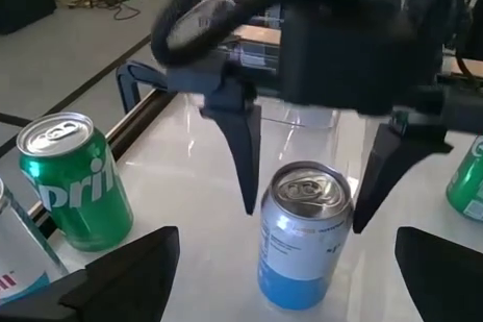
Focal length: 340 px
horizontal and vertical end effector correction for the blue-and-white lemon can at (305, 249) = Right 1.8 cm; down 6.0 cm.
the blue-and-white lemon can at (305, 249) distance along gripper axis = 9.6 cm.
